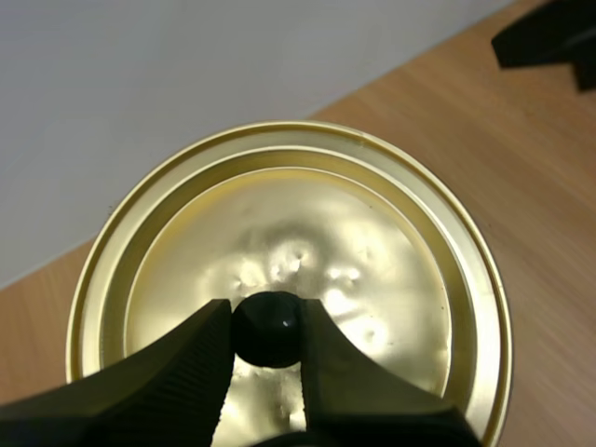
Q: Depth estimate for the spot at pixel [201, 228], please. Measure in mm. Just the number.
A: 169
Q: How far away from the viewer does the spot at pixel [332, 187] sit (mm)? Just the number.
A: 169
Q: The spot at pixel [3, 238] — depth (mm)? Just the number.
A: 347
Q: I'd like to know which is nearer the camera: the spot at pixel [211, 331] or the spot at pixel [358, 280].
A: spot at pixel [211, 331]
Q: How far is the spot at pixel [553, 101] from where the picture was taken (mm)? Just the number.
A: 450
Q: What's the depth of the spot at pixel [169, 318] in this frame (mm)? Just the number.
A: 160
